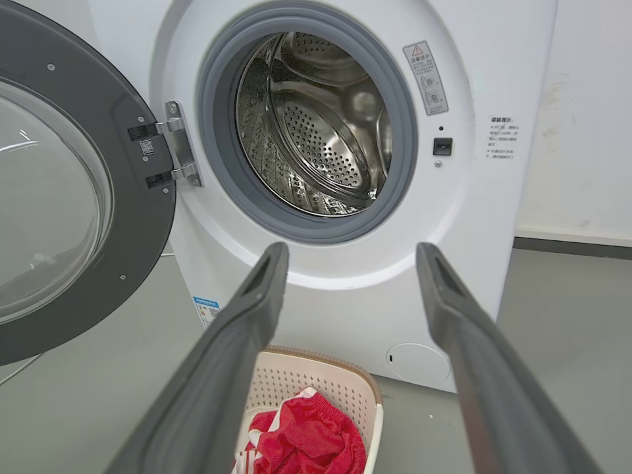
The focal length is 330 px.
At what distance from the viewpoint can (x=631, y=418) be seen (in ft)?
1.674

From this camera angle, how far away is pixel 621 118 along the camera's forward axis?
0.714m

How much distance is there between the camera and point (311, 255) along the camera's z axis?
0.563m

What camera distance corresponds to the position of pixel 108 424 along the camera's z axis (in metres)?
0.664

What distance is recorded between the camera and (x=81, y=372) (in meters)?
0.797

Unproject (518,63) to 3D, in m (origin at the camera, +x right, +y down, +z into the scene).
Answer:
(0.202, -0.175, 0.305)

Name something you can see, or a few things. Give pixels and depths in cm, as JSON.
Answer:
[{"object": "machine", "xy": [335, 290], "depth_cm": 56.1}]

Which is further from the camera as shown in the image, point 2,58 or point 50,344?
point 50,344

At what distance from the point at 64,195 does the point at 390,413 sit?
2.060ft

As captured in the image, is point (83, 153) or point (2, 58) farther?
point (83, 153)

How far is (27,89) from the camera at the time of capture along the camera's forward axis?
398 mm

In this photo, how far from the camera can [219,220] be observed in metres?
0.612

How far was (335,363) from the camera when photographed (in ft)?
1.779

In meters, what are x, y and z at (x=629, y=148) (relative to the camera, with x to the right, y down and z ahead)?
(0.792, -0.225, 0.735)

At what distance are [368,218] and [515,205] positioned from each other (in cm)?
19.6

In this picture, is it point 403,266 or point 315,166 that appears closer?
point 403,266

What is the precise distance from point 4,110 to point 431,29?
19.30 inches

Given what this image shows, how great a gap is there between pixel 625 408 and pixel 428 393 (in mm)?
355
